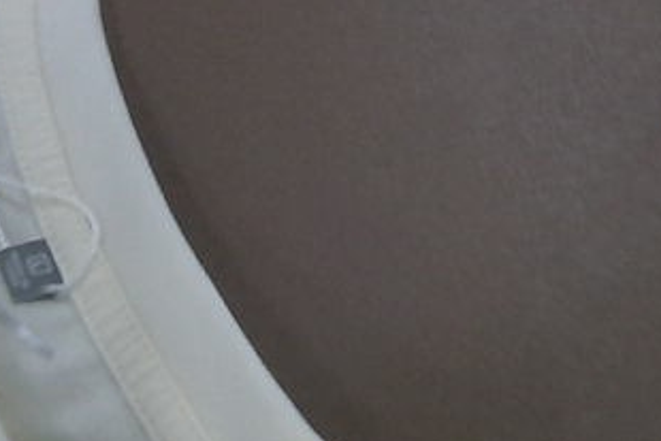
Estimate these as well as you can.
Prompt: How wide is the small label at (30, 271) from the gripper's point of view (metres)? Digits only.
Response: 0.011

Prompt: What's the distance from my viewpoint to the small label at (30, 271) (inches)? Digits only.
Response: 8.5

